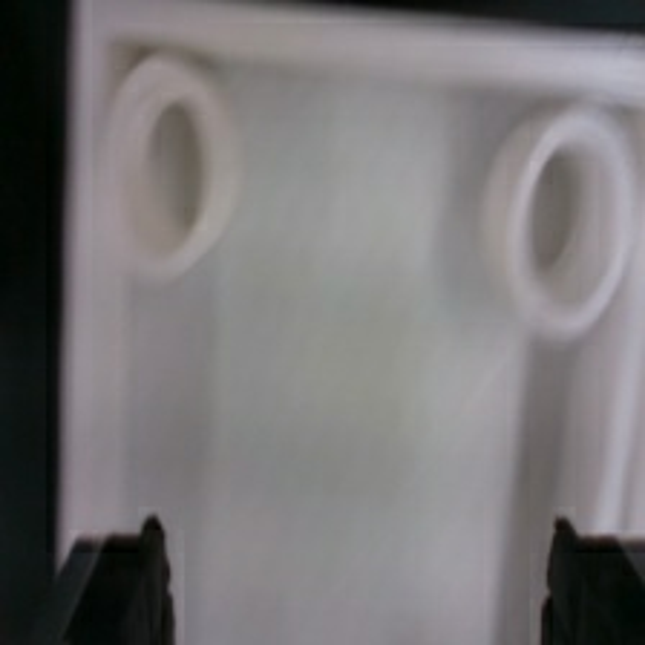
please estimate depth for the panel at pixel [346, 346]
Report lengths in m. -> 0.161
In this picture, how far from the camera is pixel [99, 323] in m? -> 0.163
